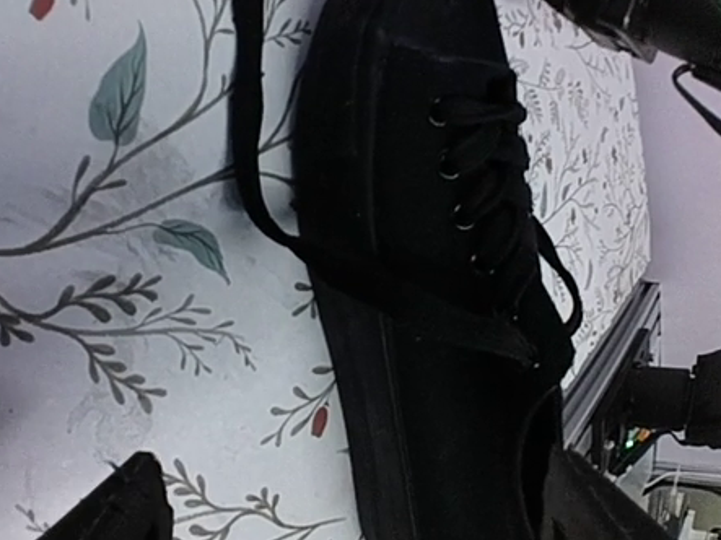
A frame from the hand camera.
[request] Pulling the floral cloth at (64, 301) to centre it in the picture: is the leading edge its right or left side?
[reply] right
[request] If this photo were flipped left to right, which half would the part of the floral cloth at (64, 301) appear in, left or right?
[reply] right
